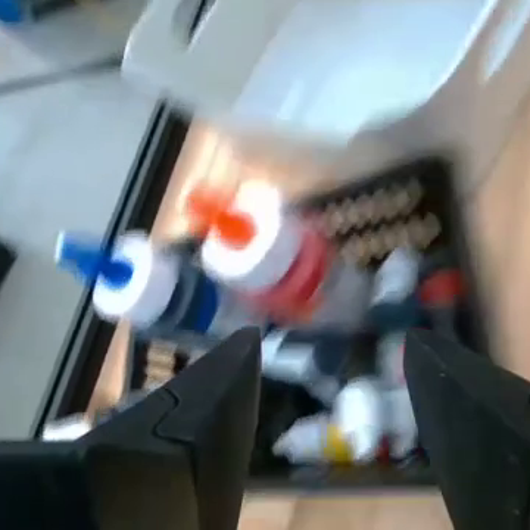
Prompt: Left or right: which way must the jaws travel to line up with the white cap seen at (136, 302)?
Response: left

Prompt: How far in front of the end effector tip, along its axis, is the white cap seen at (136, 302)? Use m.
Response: 0.054 metres

